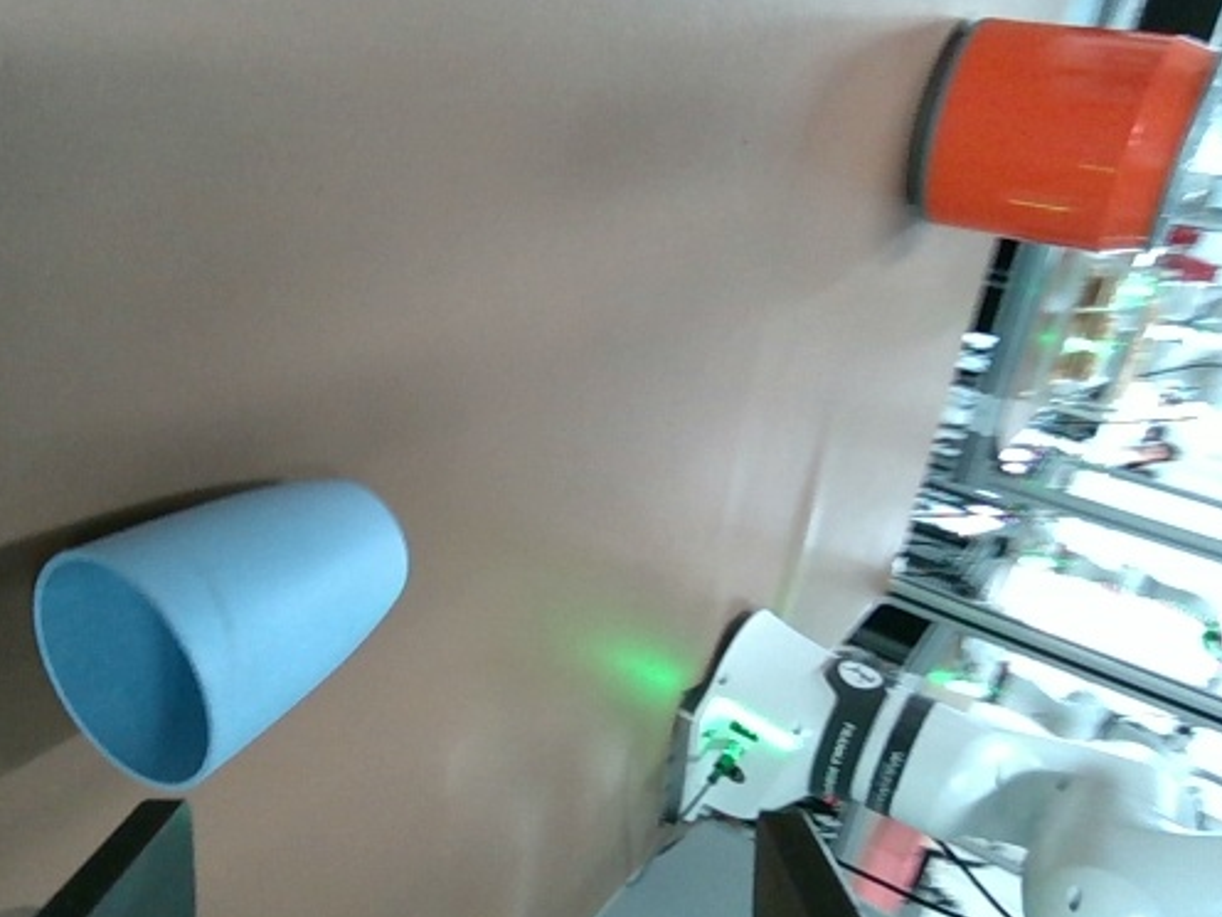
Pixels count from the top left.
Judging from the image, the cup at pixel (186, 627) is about 120 mm long.
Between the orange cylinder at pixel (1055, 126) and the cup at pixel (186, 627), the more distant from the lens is the orange cylinder.
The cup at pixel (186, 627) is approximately 72 mm in width.
